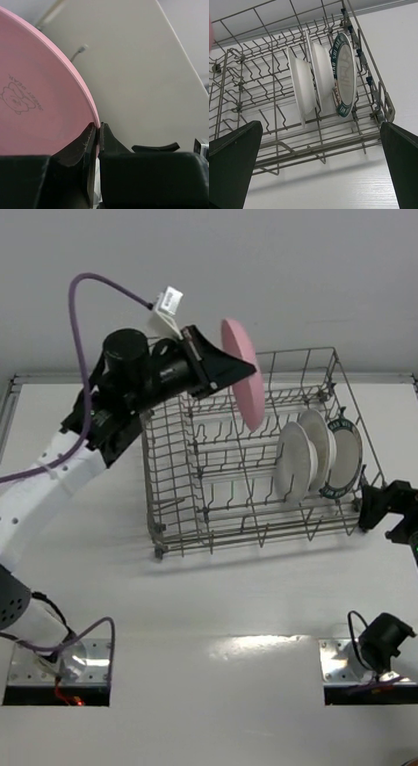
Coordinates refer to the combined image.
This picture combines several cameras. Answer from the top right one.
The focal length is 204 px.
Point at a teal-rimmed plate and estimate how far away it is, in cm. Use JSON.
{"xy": [344, 76], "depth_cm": 46.3}
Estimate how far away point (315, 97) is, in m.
0.40
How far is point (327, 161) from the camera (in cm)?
46.2
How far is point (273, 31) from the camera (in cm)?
76.5
